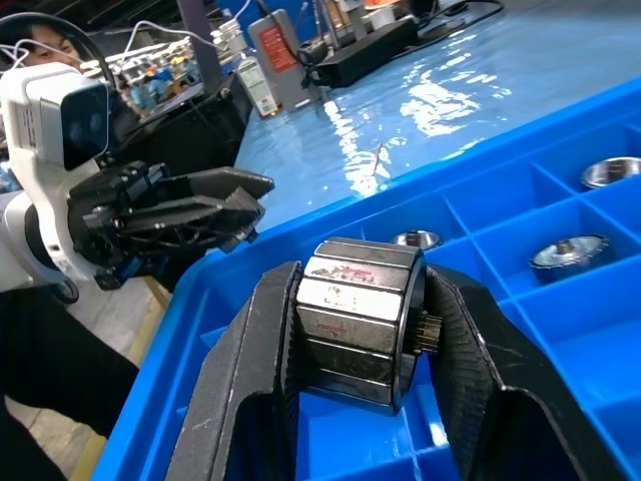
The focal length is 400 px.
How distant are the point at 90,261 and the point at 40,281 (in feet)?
0.216

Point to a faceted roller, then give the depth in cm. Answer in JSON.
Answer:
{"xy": [357, 320], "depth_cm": 7.8}

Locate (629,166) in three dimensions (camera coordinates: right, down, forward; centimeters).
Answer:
(16.0, -3.8, 19.7)

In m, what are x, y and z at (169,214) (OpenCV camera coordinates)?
(-0.074, -0.013, 0.202)

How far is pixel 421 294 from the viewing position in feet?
0.288

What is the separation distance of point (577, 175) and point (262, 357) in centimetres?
23.2

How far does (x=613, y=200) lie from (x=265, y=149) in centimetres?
55.0

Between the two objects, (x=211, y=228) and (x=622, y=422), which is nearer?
(x=622, y=422)

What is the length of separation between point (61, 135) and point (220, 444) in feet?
0.658

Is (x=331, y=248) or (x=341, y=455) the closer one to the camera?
(x=331, y=248)

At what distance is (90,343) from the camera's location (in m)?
0.817

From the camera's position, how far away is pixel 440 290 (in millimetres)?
85

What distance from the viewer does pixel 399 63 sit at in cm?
75.1

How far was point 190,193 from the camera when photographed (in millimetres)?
244

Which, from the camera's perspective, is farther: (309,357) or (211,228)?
(211,228)

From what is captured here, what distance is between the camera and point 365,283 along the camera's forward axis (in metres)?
0.082

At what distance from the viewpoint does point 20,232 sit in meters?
0.238

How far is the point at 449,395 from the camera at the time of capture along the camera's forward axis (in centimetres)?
7.6
